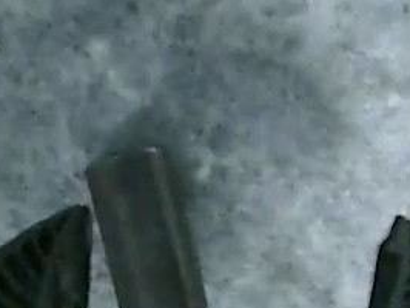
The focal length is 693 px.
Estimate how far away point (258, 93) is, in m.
0.161
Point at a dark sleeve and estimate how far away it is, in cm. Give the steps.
Position in the image: (144, 239)
Edge pixels: (105, 247), (188, 225)
Apparent size = √((188 - 105)² + (247 - 225)²) = 86 px
Real size ≈ 1.8 cm
Depth = focal length × real size / apparent size = 693 × 1.8 / 86 = 14.5 cm
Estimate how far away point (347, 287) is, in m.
0.156
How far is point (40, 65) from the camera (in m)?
0.155
